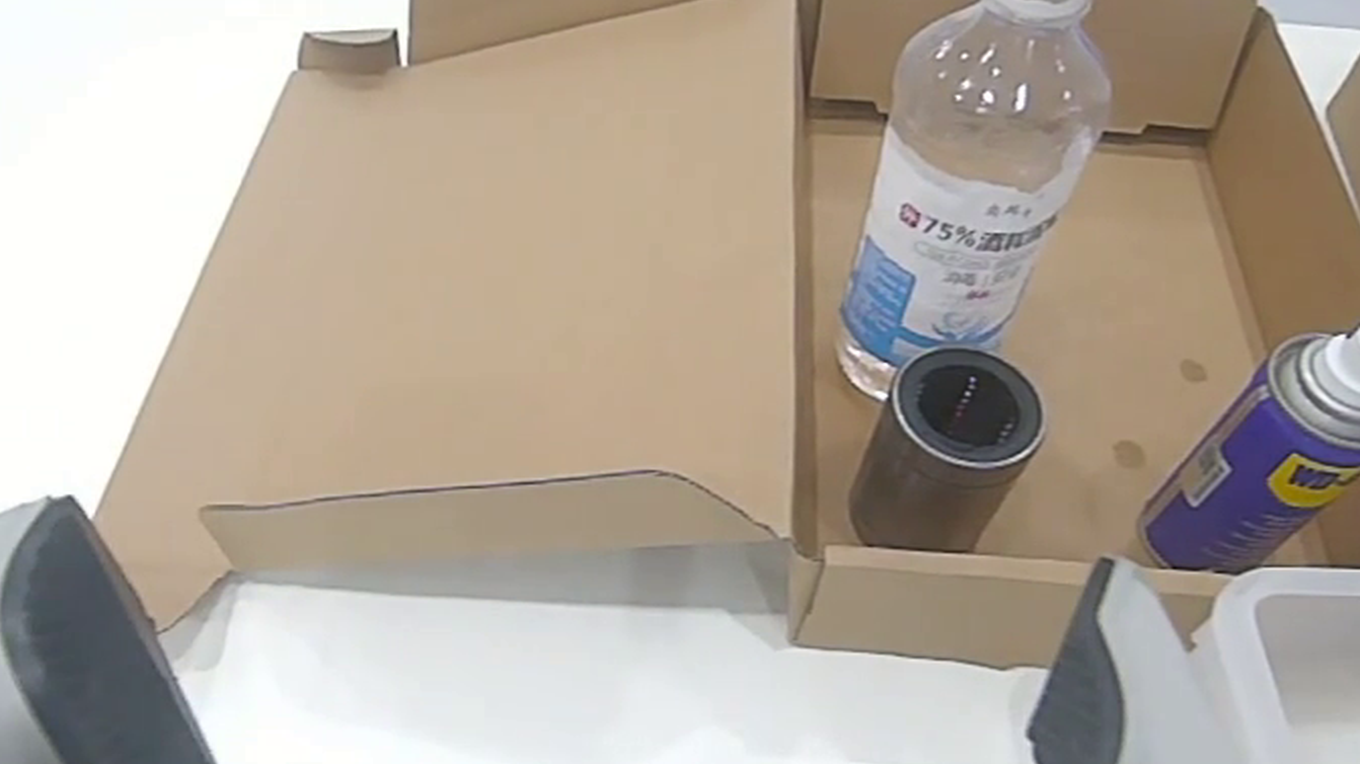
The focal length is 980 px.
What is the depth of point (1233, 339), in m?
0.415
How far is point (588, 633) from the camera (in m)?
0.355
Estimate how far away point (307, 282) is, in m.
0.429
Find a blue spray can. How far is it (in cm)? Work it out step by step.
Location: (1320, 406)
Opposite edges: (1237, 399), (1334, 497)
Size in pixels = sqrt((1334 - 1237)**2 + (497 - 399)**2) = 138 px
Real size ~ 4.2 cm
Depth = focal length * real size / size in pixels = 980 * 4.2 / 138 = 29.8 cm
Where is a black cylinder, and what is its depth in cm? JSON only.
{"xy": [961, 428], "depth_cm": 33.7}
